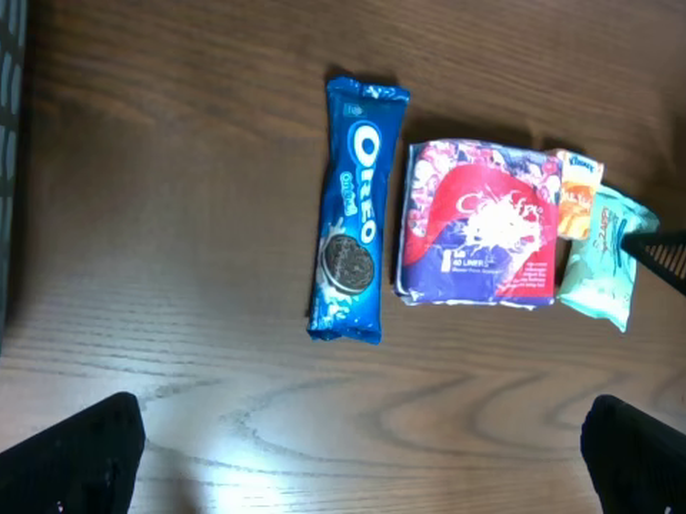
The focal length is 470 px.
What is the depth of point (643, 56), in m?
0.453
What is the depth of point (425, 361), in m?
0.410
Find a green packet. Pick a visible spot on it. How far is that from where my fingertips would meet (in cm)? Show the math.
Where the fingertips would meet: at (355, 422), depth ≈ 9.5 cm
Green packet: at (599, 283), depth ≈ 41.6 cm
Ahead = object depth - fingertip depth = 41.6 - 9.5 = 32.1 cm
Right of the fingertips ≈ 21.6 cm
Down from the fingertips ≈ -1.1 cm
Straight-line distance = √(ahead² + right² + down²) = √(32.1² + 21.6² + (-1.1)²) = 38.7 cm
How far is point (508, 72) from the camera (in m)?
0.406
